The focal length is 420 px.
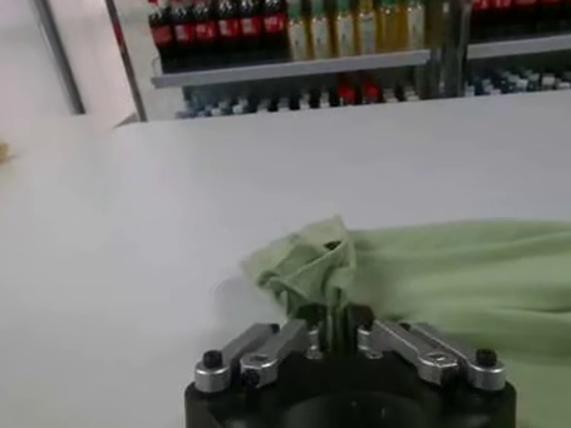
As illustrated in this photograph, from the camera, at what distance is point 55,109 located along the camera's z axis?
2119mm

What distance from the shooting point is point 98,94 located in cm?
218.7

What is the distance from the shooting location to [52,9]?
1.981 m

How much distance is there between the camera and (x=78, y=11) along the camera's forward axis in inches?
78.24

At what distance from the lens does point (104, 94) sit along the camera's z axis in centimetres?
218.8

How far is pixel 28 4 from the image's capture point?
1912 mm

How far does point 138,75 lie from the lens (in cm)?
131.9

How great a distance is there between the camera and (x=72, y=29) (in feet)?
6.647
